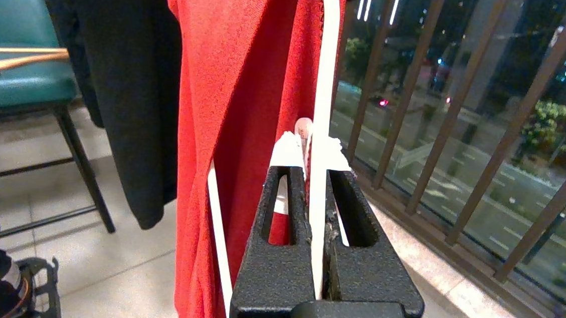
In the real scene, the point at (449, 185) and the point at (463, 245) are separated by 157 mm, point to point.
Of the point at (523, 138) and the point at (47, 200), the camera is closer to the point at (523, 138).
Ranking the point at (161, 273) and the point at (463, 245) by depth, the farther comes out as the point at (161, 273).
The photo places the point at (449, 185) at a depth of 857 mm.
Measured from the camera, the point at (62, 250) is 1142 mm away.
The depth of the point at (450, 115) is 800 mm.
